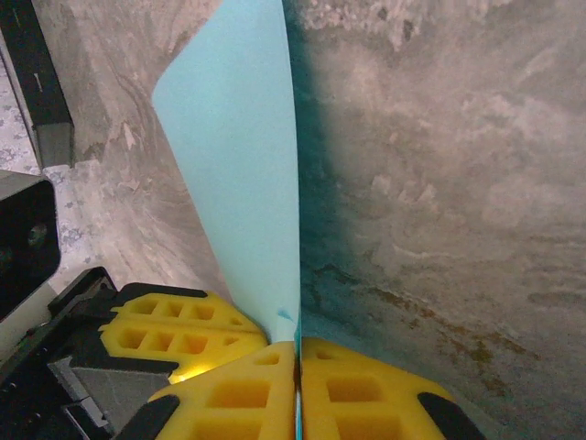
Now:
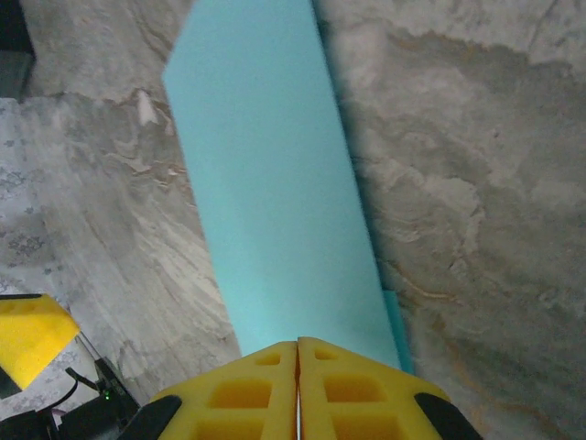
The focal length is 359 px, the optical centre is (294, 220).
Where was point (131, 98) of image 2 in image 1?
[121, 132]
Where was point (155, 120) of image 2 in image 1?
[134, 142]
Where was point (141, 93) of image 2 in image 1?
[124, 124]
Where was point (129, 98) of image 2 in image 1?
[120, 132]
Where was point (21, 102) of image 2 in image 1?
[72, 166]
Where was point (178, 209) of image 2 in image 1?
[157, 209]
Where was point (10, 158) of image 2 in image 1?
[70, 217]
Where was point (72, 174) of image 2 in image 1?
[105, 213]
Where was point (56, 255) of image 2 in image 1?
hidden
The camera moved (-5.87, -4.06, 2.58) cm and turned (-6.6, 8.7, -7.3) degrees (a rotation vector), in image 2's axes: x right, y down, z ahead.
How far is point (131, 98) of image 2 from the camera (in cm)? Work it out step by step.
In image 1: (121, 132)
Lens distortion: small
Without the rotation = (121, 132) rotated by (6.6, -8.7, 7.3) degrees = (56, 48)
Disparity in x = 56 − 131 = -75 px
Pixels from centre = 56 − 294 = -238 px
Depth = (focal length × move right − pixels from centre × move ahead) / disparity = (359 × (-5.87) − (-238) × 2.58) / (-75) = (-2107.33 − (-614.04)) / (-75) = -1493.29 / (-75) = 19.9 cm
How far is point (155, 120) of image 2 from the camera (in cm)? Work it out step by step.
In image 1: (134, 142)
Lens distortion: small
Without the rotation = (134, 142) rotated by (6.6, -8.7, 7.3) degrees = (72, 62)
Disparity in x = 72 − 155 = -83 px
Pixels from centre = 72 − 294 = -222 px
Depth = (focal length × move right − pixels from centre × move ahead) / disparity = (359 × (-5.87) − (-222) × 2.58) / (-83) = (-2107.33 − (-572.76)) / (-83) = -1534.57 / (-83) = 18.5 cm
